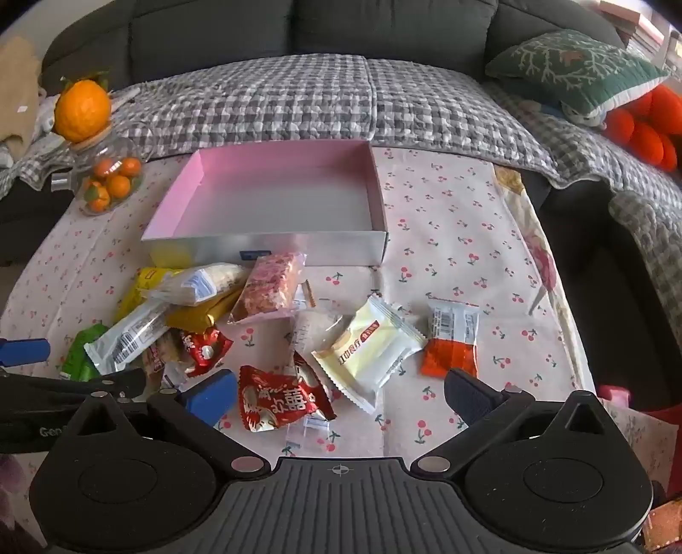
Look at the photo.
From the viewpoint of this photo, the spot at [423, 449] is 207 mm away.
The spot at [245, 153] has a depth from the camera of 400 mm.
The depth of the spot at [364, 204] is 372 mm.
